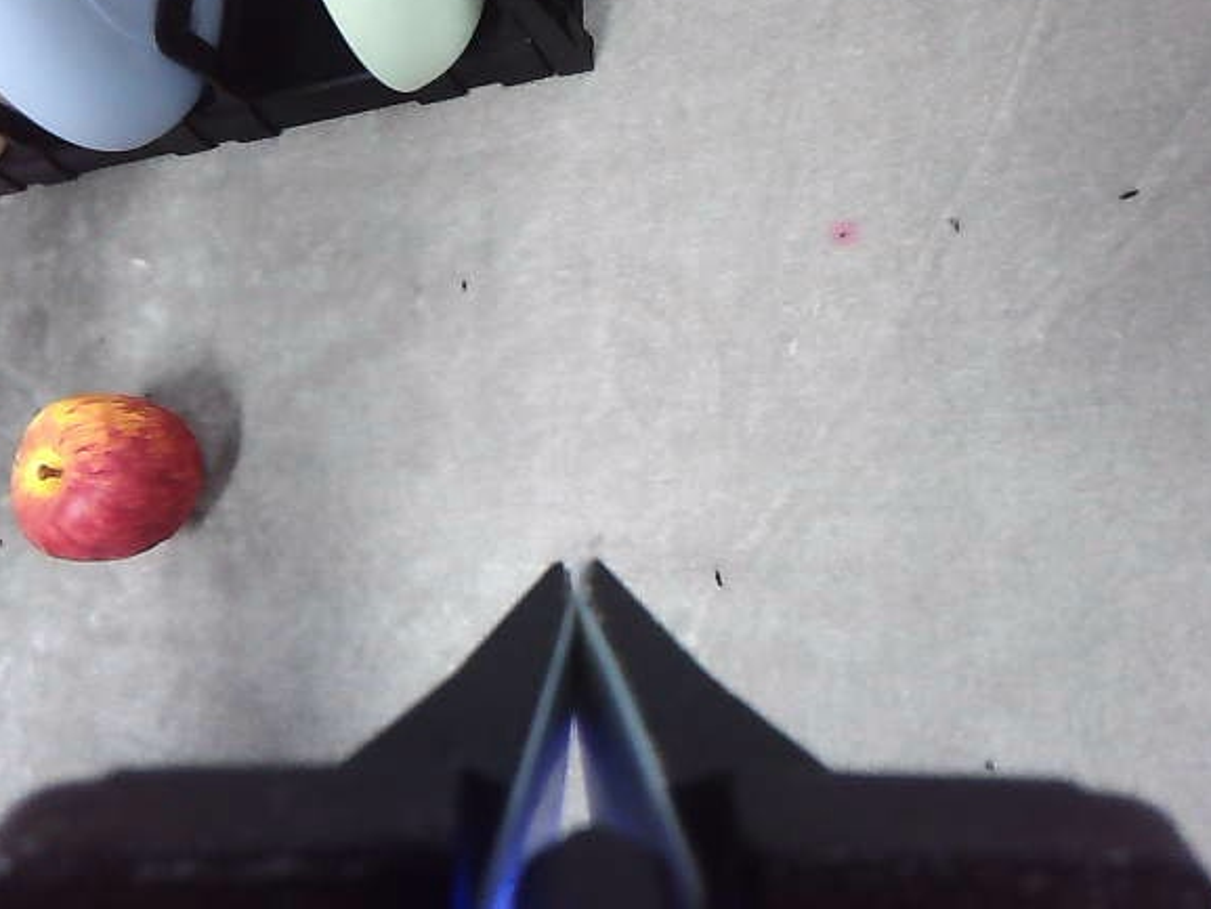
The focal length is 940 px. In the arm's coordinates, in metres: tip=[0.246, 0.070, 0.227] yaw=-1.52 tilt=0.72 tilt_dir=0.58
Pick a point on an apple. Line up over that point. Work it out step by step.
Apple: at (110, 473)
Spot straight below the gripper: (828, 613)
Offset right in the image ≈ -0.283 m
Offset up in the image ≈ 0.054 m
Image right, in the arm's axes = (cos(yaw), sin(yaw)) = (cos(-1.52), sin(-1.52)) = (0.051, -0.999)
Image up, in the arm's axes = (-sin(yaw), cos(yaw)) = (0.999, 0.051)
Move = offset right × image right + offset up × image up = -0.283 × (0.051, -0.999) + 0.054 × (0.999, 0.051) = (0.040, 0.285) m
New position = tip + move = (0.246, 0.070) + (0.040, 0.285) = (0.286, 0.355) m
Distance to move = √(0.040² + 0.285²) = 0.288 m
Lined up before moving (within 0.02 m)? 0.288 ≥ 0.02, so no
